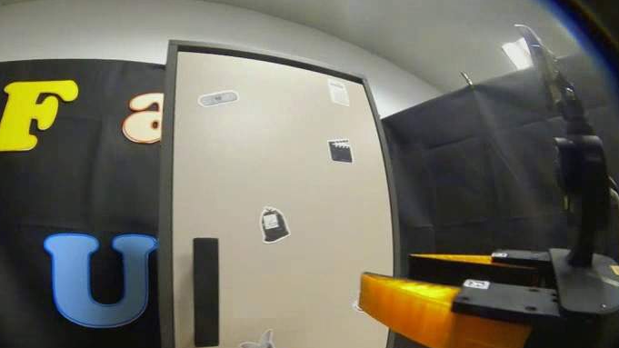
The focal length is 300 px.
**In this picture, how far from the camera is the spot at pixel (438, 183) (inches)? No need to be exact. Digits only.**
53

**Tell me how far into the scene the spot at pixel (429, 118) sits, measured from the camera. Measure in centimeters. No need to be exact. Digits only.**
142

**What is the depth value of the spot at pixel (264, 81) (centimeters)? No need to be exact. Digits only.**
47

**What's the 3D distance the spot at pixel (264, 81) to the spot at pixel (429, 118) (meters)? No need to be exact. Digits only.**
1.20

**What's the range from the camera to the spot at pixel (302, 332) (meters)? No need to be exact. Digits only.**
0.35

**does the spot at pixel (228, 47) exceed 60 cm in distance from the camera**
no

